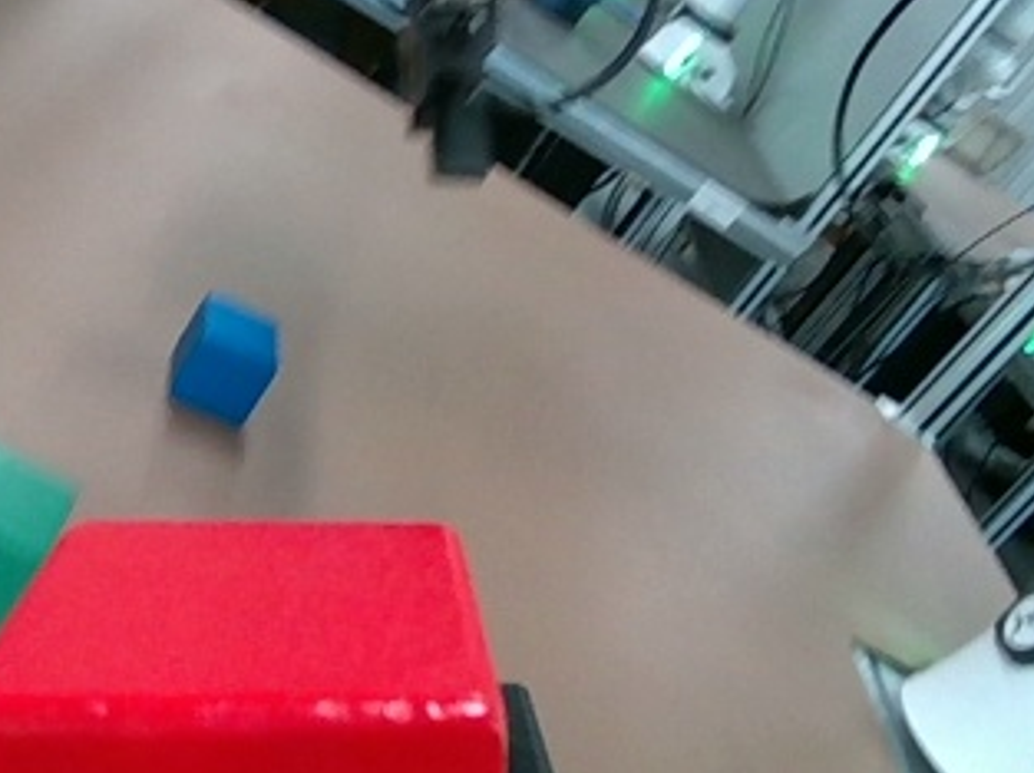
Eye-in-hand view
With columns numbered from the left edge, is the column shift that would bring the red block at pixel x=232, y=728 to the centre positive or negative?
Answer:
positive
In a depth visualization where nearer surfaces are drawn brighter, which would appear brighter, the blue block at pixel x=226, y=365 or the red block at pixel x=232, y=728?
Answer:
the red block
